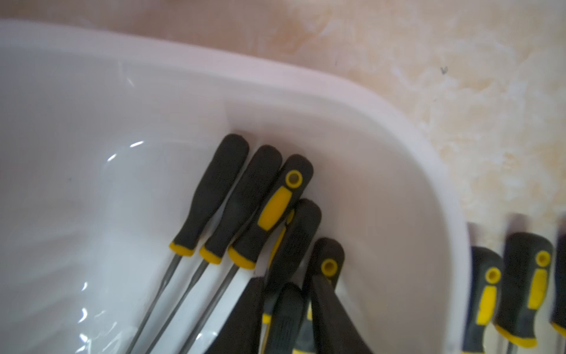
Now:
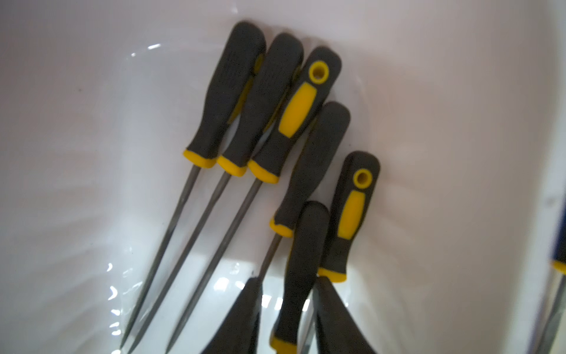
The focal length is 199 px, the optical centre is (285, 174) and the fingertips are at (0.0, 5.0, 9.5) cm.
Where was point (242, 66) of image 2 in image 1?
[229, 173]
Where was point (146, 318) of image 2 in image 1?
out of view
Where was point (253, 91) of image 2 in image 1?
[237, 194]
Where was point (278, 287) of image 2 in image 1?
out of view
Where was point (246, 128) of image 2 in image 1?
[229, 226]
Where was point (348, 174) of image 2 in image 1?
[317, 262]
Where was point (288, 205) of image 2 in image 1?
[266, 294]
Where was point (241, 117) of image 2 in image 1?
[224, 213]
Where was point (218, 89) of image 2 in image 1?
[205, 192]
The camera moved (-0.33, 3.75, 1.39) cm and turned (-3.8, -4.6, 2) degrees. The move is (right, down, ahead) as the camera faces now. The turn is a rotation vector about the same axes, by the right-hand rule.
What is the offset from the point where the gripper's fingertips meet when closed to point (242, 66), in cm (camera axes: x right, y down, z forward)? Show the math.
Same point in image 1: (229, 173)
Lens distortion: small
Corrected for the turn = (229, 173) rotated by (3.8, 4.6, -2) degrees = (246, 162)
Disparity in y = 162 − 66 = 96 px
Pixels from centre = 162 − 174 = -12 px
Depth = (focal length × move down − pixels from centre × move ahead) / disparity = (199 × 3.75 − (-12) × 1.39) / 96 = (746.25 − (-16.68)) / 96 = 762.93 / 96 = 7.9 cm
Right of the camera ≈ -1.7 cm
Down from the camera ≈ -4.1 cm
From the fingertips = (right, down, depth) − fingertips = (-1.7, -4.1, 7.9) − (0.0, 5.0, 9.5) = (-1.7, -9.1, -1.6) cm
Between the fingers? no
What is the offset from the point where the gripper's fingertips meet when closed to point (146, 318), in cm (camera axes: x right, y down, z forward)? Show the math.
Same point in image 1: out of view, so can't triangulate
Estimated depth ≈ 11.7 cm
Right of the camera ≈ -8.3 cm
Down from the camera ≈ 7.9 cm
From the fingertips = (right, down, depth) − fingertips = (-8.3, 7.9, 11.7) − (0.0, 5.0, 9.5) = (-8.3, 2.9, 2.2) cm
Between the fingers? no
